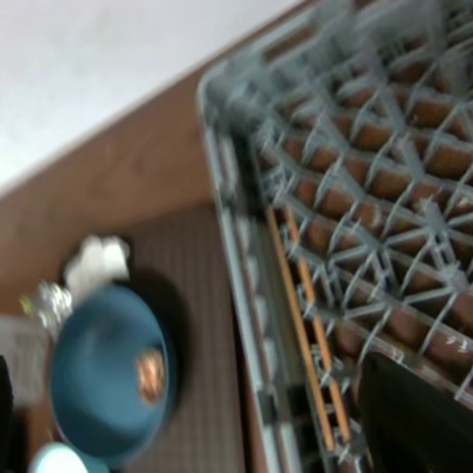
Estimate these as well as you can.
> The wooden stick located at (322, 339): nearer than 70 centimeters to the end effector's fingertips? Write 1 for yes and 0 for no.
1
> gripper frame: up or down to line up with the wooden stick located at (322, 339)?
down
